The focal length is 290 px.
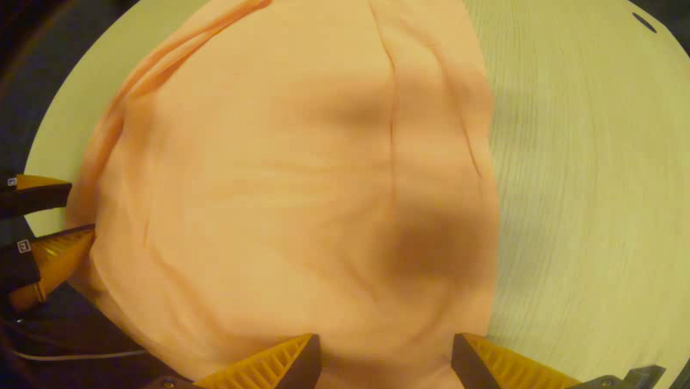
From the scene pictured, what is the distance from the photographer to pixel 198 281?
133 millimetres

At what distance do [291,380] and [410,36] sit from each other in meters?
0.22

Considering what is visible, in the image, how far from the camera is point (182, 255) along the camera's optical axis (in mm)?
138

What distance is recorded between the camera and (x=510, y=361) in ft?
0.27

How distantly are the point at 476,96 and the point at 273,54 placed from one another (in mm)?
132

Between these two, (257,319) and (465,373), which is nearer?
(465,373)

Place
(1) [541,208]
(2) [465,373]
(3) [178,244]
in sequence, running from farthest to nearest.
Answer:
(3) [178,244] → (1) [541,208] → (2) [465,373]

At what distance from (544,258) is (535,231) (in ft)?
0.06

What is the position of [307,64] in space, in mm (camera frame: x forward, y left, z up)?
(154, 26, 91)

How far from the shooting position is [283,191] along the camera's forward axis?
13.8 centimetres

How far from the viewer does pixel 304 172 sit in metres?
0.14

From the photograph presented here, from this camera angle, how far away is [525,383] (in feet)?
0.21

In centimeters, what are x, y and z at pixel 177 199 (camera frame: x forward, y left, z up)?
(14.6, 10.2, 0.0)

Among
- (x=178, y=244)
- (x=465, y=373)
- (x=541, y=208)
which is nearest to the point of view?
(x=465, y=373)

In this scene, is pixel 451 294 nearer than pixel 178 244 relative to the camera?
Yes

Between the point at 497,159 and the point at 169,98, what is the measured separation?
0.22m

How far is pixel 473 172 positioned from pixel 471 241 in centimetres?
3.9

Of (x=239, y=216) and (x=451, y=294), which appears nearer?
(x=451, y=294)

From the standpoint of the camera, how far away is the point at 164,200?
0.15 m

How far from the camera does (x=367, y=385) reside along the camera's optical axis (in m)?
0.11

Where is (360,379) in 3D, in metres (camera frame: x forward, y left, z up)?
(0.114, -0.004, -0.107)

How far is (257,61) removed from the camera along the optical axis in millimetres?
161

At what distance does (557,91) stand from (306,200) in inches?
6.96
